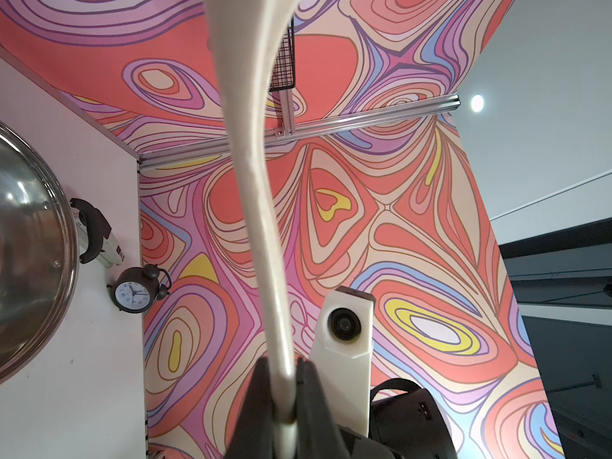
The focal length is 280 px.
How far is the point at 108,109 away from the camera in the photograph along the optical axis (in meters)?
0.619

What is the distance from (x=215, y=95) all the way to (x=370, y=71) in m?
0.386

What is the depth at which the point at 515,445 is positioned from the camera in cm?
66.8

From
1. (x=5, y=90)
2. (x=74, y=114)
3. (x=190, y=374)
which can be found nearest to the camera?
(x=5, y=90)

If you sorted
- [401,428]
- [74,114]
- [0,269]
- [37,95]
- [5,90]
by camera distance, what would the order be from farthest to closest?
[74,114] > [37,95] > [5,90] > [0,269] > [401,428]

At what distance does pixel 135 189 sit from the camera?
0.731 metres

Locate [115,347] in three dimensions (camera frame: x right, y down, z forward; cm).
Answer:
(-40.5, 23.2, 58.0)

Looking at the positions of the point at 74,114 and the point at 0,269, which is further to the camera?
the point at 74,114

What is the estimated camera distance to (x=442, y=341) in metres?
0.723

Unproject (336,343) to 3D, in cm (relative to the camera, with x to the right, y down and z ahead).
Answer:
(2.1, 7.5, 20.6)

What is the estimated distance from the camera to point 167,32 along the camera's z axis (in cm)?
48.5

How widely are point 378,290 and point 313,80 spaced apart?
0.521 m

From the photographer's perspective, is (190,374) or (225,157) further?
(225,157)

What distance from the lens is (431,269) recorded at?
0.760 meters

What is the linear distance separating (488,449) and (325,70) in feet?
2.874

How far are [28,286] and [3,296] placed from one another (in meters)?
0.027

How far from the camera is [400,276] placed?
0.759m

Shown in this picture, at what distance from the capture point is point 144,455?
62.8 centimetres

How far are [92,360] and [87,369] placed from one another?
1.7 centimetres

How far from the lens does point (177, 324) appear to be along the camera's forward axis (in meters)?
0.755

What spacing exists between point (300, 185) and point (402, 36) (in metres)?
0.409

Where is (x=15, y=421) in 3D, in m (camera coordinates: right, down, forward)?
(-0.398, 0.246, 0.370)

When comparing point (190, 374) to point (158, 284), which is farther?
point (190, 374)
